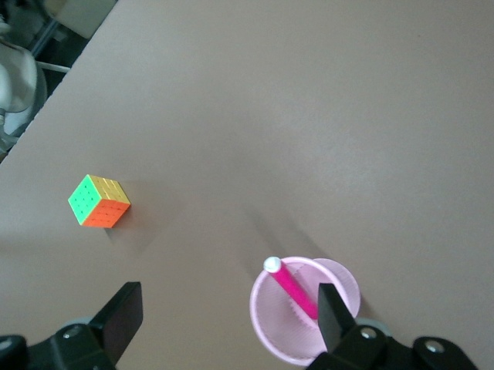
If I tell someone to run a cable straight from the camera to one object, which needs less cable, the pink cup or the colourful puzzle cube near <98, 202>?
the pink cup
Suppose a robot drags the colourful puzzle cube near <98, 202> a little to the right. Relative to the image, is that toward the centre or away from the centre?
toward the centre
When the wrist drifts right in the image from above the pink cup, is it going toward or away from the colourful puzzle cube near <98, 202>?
away from
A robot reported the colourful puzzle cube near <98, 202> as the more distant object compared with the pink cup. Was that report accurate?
yes
